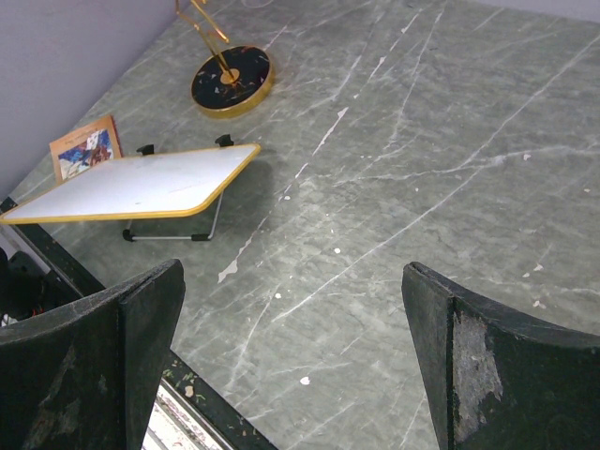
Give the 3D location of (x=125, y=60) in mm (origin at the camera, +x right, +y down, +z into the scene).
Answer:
(-396, -353, 795)

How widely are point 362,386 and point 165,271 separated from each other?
0.33 meters

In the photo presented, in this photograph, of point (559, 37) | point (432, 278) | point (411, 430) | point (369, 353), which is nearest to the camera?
point (432, 278)

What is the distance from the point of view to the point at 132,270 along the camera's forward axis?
0.54m

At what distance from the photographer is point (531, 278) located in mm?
398

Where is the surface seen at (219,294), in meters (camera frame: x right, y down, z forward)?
(-0.115, 0.096, 0.486)

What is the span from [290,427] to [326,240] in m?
0.22

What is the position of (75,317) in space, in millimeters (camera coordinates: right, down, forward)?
(-52, 21, 82)

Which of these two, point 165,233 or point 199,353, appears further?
point 165,233

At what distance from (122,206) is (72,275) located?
0.787 ft

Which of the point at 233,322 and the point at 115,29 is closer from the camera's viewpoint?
the point at 233,322

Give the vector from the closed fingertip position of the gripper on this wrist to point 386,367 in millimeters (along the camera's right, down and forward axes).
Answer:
(89, 139, 247)

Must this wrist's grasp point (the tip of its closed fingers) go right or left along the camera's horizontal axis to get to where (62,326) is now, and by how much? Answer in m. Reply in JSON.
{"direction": "left", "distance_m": 0.047}

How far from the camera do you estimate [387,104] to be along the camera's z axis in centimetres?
55.3

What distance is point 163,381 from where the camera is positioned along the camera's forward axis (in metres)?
0.46

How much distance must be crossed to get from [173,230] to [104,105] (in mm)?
374

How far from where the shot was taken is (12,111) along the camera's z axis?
2.215 feet

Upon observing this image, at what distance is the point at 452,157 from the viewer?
48.7 cm

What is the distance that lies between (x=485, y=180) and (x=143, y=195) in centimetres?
42.1

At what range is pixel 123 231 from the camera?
1.857 feet

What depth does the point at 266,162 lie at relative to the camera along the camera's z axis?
56.3 centimetres

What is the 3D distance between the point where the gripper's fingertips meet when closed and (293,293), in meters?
0.32

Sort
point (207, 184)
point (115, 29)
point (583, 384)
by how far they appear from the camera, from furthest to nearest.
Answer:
1. point (115, 29)
2. point (207, 184)
3. point (583, 384)

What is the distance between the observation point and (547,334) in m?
0.07

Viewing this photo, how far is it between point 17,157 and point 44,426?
84.2 centimetres

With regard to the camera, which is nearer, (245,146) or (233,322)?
(233,322)

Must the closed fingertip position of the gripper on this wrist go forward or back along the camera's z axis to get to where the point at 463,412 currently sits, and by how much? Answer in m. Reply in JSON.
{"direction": "back", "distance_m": 0.055}
